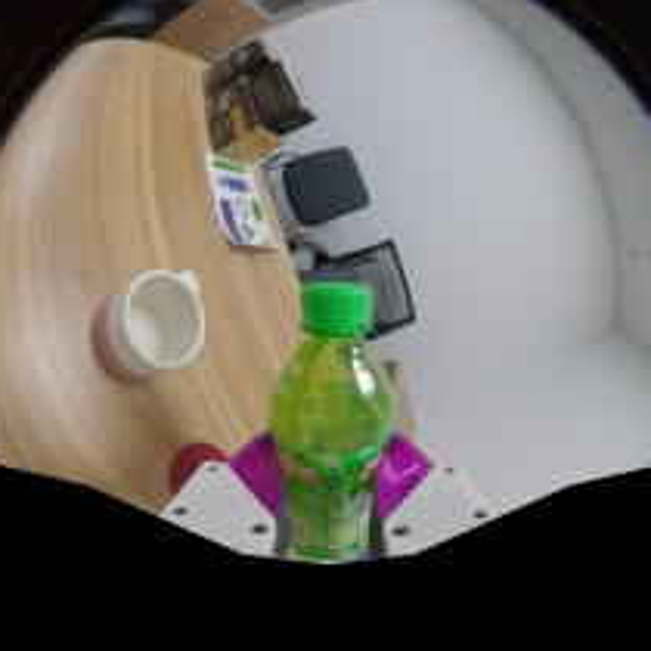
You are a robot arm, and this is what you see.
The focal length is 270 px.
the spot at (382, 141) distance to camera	124.1 cm
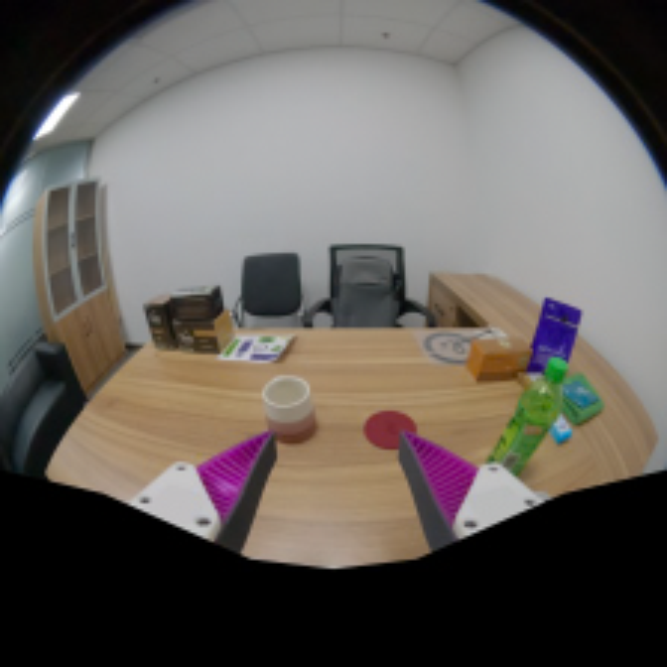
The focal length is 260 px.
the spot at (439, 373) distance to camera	54.1 cm
